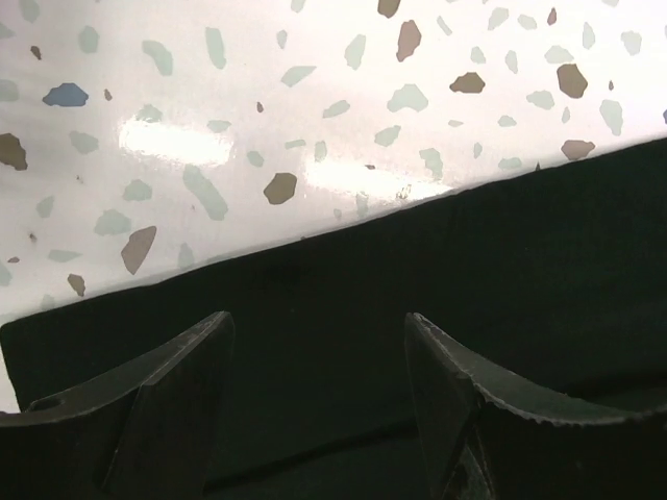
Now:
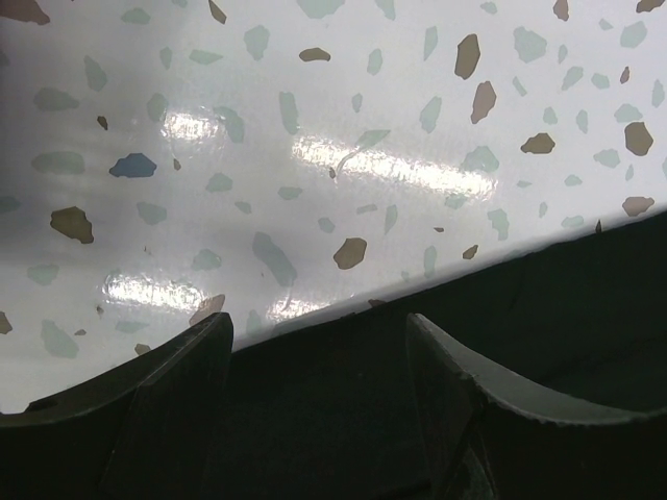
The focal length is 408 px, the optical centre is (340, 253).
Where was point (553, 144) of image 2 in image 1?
[483, 84]
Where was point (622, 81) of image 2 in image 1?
[550, 23]
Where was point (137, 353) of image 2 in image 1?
[70, 285]
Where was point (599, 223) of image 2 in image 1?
[538, 164]
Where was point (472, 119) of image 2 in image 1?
[398, 57]
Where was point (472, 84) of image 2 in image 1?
[396, 23]
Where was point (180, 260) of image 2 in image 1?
[112, 190]
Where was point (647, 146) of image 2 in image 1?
[582, 88]
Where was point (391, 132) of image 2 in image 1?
[317, 69]
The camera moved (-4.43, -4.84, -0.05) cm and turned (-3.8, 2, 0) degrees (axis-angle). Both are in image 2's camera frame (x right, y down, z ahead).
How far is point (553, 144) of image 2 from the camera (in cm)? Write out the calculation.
In image 1: (483, 84)
Lens distortion: small
Without the rotation = (483, 84) rotated by (3.8, -2, 0) degrees = (471, 54)
Disparity in y = 54 - 144 = -90 px
Pixels from centre = 54 - 253 = -199 px
Depth = (focal length × move down - pixels from centre × move ahead) / disparity = (408 × (-4.84) - (-199) × (-0.05)) / (-90) = (-1974.72 - 9.95) / (-90) = -1984.67 / (-90) = 22.1 cm
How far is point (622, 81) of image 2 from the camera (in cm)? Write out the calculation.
In image 1: (550, 23)
Lens distortion: small
Without the rotation = (550, 23) rotated by (3.8, -2, 0) degrees = (540, -10)
Disparity in y = -10 - 81 = -91 px
Pixels from centre = -10 - 253 = -263 px
Depth = (focal length × move down - pixels from centre × move ahead) / disparity = (408 × (-4.84) - (-263) × (-0.05)) / (-91) = (-1974.72 - 13.15) / (-91) = -1987.87 / (-91) = 21.8 cm
